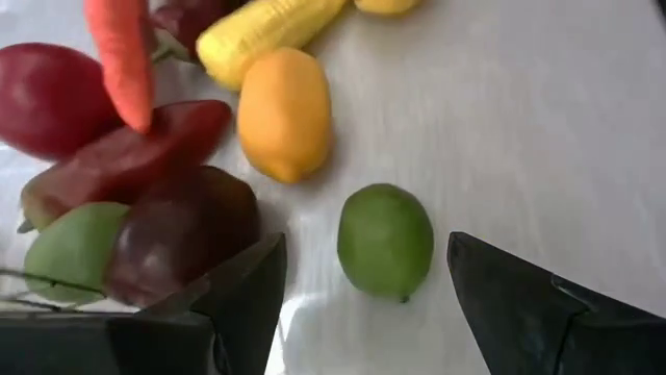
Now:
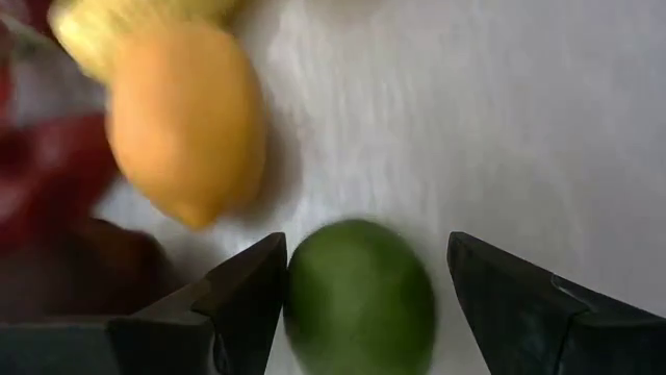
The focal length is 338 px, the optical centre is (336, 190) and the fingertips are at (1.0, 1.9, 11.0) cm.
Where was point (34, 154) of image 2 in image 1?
[173, 123]
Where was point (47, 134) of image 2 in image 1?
[184, 111]
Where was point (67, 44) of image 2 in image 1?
[204, 53]
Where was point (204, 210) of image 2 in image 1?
[292, 167]
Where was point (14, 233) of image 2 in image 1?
[151, 174]
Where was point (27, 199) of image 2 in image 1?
[163, 152]
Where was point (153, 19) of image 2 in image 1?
[264, 44]
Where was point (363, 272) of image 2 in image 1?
[388, 213]
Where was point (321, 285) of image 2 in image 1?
[358, 221]
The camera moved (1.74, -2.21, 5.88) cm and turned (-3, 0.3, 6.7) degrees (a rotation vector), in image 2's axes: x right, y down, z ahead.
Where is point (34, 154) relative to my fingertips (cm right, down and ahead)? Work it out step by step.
Same point in image 1: (173, 123)
Lens distortion: small
Corrected for the turn = (173, 123) rotated by (3, -0.3, -6.7) degrees = (161, 124)
Shift in x = 161 - 34 = 127 px
Pixels from centre = 161 - 336 = -175 px
Depth = (focal length · move right - pixels from centre · move ahead) / shift = (338 · 1.74 - (-175) · 5.88) / 127 = (588.12 - (-1029)) / 127 = 1617.12 / 127 = 12.7 cm
Right of the camera ≈ -11.5 cm
Down from the camera ≈ -1.4 cm
From the fingertips = (right, down, depth) - fingertips = (-11.5, -1.4, 12.7) - (1.0, 1.9, 11.0) = (-12.5, -3.3, 1.7) cm
Is that point where the fingertips would close? no
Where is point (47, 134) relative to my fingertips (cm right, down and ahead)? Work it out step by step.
Same point in image 1: (184, 111)
Lens distortion: small
Corrected for the turn = (184, 111) rotated by (3, -0.3, -6.7) degrees = (171, 111)
Shift in x = 171 - 47 = 124 px
Pixels from centre = 171 - 336 = -165 px
Depth = (focal length · move right - pixels from centre · move ahead) / shift = (338 · 1.74 - (-165) · 5.88) / 124 = (588.12 - (-970.2)) / 124 = 1558.32 / 124 = 12.6 cm
Right of the camera = (x - centre x) · depth / focal length = (47 - 336) · 12.6 / 338 = -10.8 cm
Down from the camera = (y - centre y) · depth / focal length = (134 - 190) · 12.6 / 338 = -2.1 cm
From the fingertips = (right, down, depth) - fingertips = (-10.8, -2.1, 12.6) - (1.0, 1.9, 11.0) = (-11.8, -4.0, 1.6) cm
Is that point where the fingertips would close? no
